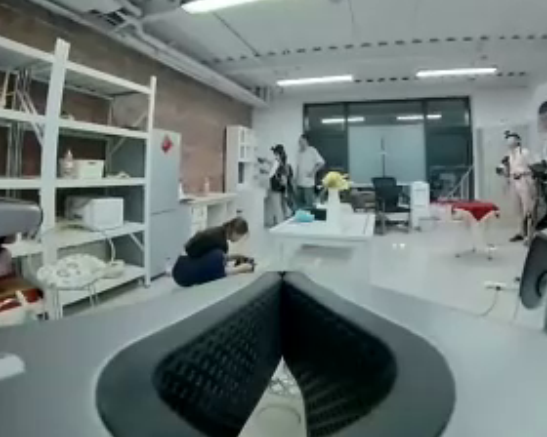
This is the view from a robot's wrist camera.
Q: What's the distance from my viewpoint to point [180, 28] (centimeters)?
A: 302.0 centimeters.
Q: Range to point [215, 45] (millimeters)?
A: Point [215, 45] sits about 3602 millimeters away.
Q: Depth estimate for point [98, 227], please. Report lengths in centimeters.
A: Around 223.4 centimeters.
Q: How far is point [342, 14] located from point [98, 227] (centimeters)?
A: Just about 320.0 centimeters.
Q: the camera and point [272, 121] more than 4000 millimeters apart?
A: Yes
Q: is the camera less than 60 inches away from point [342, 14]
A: No
